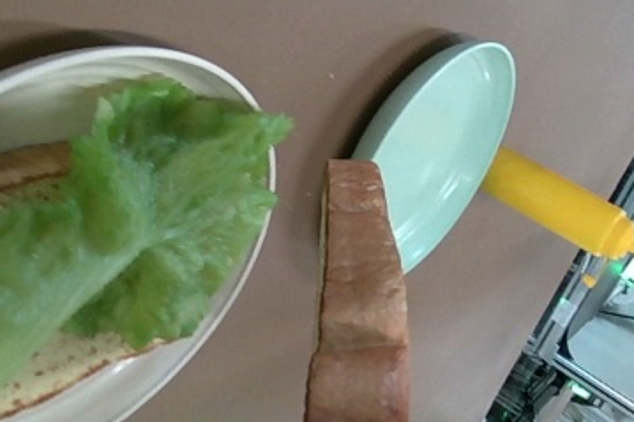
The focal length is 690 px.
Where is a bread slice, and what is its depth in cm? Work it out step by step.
Pixel: (355, 417)
Opposite edges: (308, 392), (408, 396)
Apparent size = √((408 - 308)² + (396 - 392)²) = 100 px
True size ≈ 1.8 cm
Distance from the camera = focal length · true size / apparent size = 690 · 1.8 / 100 = 12.4 cm
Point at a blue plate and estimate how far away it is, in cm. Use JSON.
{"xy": [435, 136], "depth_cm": 52.0}
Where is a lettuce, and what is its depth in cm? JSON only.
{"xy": [165, 205], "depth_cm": 26.5}
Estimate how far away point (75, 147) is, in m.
0.232
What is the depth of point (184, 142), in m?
0.268
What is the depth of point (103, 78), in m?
0.246
